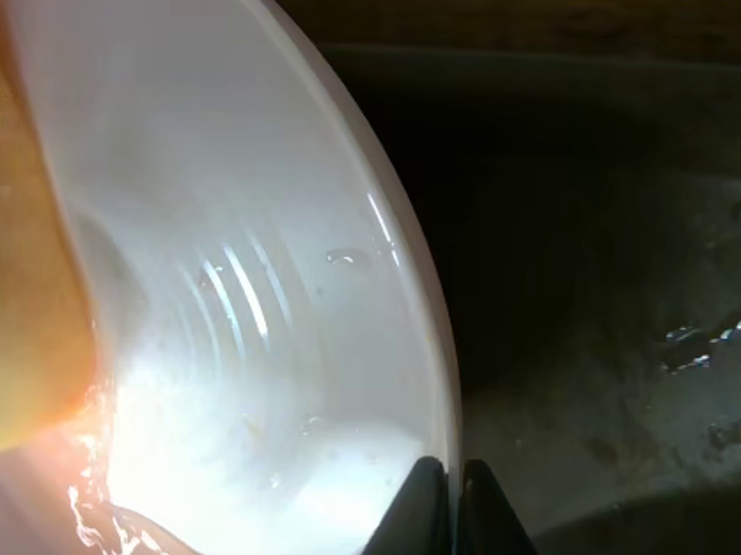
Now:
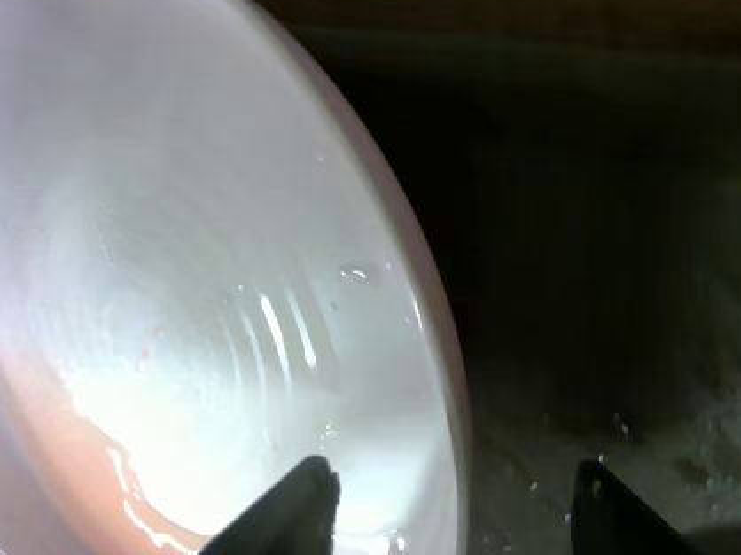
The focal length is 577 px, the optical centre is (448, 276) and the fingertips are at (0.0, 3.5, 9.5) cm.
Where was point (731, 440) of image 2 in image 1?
[635, 419]
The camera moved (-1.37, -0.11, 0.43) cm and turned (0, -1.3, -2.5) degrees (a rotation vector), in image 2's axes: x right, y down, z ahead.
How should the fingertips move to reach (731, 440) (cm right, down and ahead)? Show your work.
Same point in image 1: (635, 419)
Lens distortion: small
With the camera's turn undone = (635, 419) rotated by (0, 1.3, 2.5) degrees = (643, 428)
Parallax in x = 643 − 731 = -88 px
Pixels from centre = 643 − 448 = 195 px
Depth = (focal length × move right − pixels from centre × move ahead) / parallax = (577 × (-1.37) − 195 × 0.43) / (-88) = (-790.49 − 83.85) / (-88) = -874.34 / (-88) = 9.9 cm
Right of the camera = (x − centre x) × depth / focal length = (731 − 448) × 9.9 / 577 = 4.9 cm
Down from the camera = (y − centre y) × depth / focal length = (440 − 276) × 9.9 / 577 = 2.8 cm
Offset = (right, down, depth) − fingertips = (4.9, 2.8, 9.9) − (0.0, 3.5, 9.5) = (4.9, -0.7, 0.4) cm
Between the fingers? maybe
